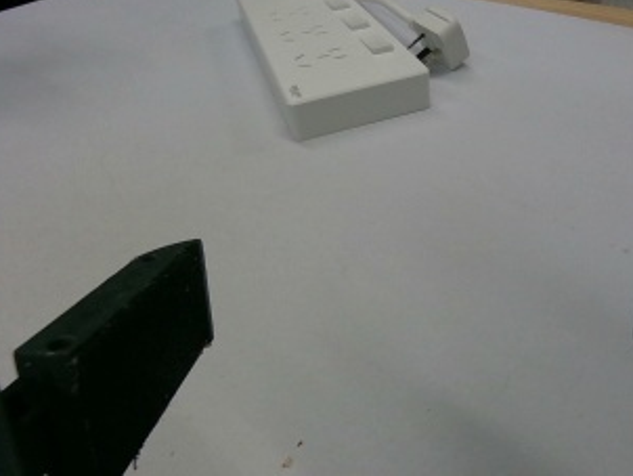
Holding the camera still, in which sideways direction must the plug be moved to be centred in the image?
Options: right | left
left

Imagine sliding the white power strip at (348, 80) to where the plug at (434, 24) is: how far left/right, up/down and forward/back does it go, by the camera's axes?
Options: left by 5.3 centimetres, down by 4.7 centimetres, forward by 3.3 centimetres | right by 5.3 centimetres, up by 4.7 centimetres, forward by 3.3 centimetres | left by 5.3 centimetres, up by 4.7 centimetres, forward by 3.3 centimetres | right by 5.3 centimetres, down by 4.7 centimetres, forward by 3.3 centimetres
right by 5.3 centimetres, up by 4.7 centimetres, forward by 3.3 centimetres

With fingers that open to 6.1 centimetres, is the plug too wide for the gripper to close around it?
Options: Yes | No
No

